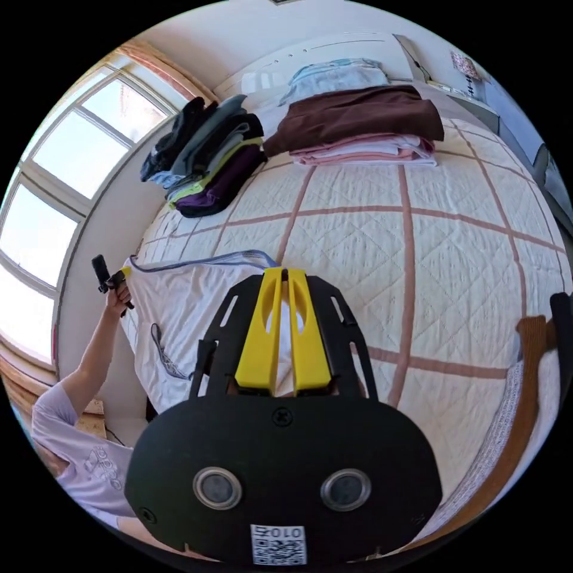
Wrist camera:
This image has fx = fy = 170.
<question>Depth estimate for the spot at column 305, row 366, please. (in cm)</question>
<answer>6.4 centimetres</answer>
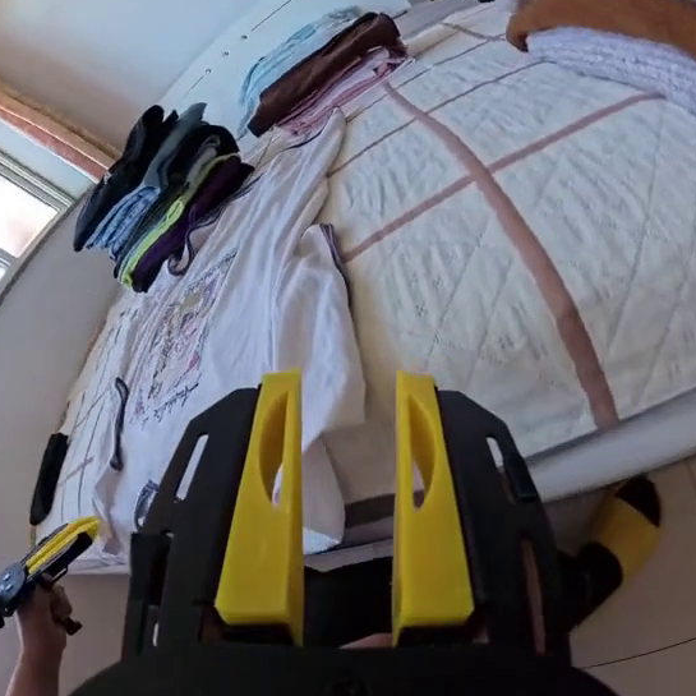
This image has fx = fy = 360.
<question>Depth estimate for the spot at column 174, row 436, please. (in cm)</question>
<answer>31.6 centimetres</answer>
